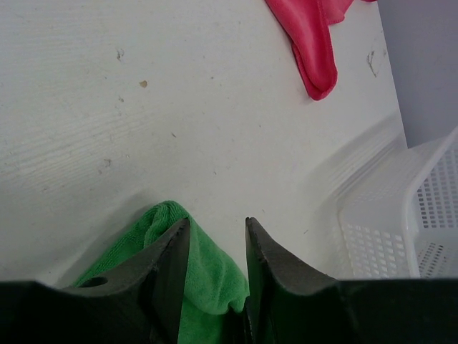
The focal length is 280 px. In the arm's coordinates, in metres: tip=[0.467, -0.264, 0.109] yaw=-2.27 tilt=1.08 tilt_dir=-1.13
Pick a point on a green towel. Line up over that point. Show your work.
Green towel: pixel (215, 286)
Where the gripper would land: (158, 214)
Error right in the image ≈ 0.045 m
Error up in the image ≈ -0.058 m
Image right, in the arm's axes = (cos(yaw), sin(yaw)) = (cos(-2.27), sin(-2.27)) = (-0.644, -0.765)
Image up, in the arm's axes = (-sin(yaw), cos(yaw)) = (0.765, -0.644)
Move = error right × image right + error up × image up = 0.045 × (-0.644, -0.765) + (-0.058) × (0.765, -0.644) = (-0.073, 0.003) m
Target = tip + move = (0.467, -0.264) + (-0.073, 0.003) = (0.394, -0.261) m
Distance to move = √((-0.073)² + 0.003²) = 0.073 m
Lined up before moving (within 0.02 m)? 0.073 ≥ 0.02, so no
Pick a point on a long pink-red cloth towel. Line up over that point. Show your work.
Long pink-red cloth towel: pixel (304, 19)
Where the gripper would land: (158, 214)
Error right in the image ≈ 0.179 m
Error up in the image ≈ 0.230 m
Image right, in the arm's axes = (cos(yaw), sin(yaw)) = (cos(-2.27), sin(-2.27)) = (-0.644, -0.765)
Image up, in the arm's axes = (-sin(yaw), cos(yaw)) = (0.765, -0.644)
Move = error right × image right + error up × image up = 0.179 × (-0.644, -0.765) + 0.230 × (0.765, -0.644) = (0.061, -0.285) m
Target = tip + move = (0.467, -0.264) + (0.061, -0.285) = (0.528, -0.549) m
Distance to move = √(0.061² + (-0.285)²) = 0.291 m
Lined up before moving (within 0.02 m)? 0.291 ≥ 0.02, so no
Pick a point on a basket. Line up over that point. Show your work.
Basket: pixel (398, 220)
Where the gripper would land: (158, 214)
Error right in the image ≈ 0.254 m
Error up in the image ≈ -0.012 m
Image right, in the arm's axes = (cos(yaw), sin(yaw)) = (cos(-2.27), sin(-2.27)) = (-0.644, -0.765)
Image up, in the arm's axes = (-sin(yaw), cos(yaw)) = (0.765, -0.644)
Move = error right × image right + error up × image up = 0.254 × (-0.644, -0.765) + (-0.012) × (0.765, -0.644) = (-0.173, -0.187) m
Target = tip + move = (0.467, -0.264) + (-0.173, -0.187) = (0.294, -0.451) m
Distance to move = √((-0.173)² + (-0.187)²) = 0.255 m
Lined up before moving (within 0.02 m)? 0.255 ≥ 0.02, so no
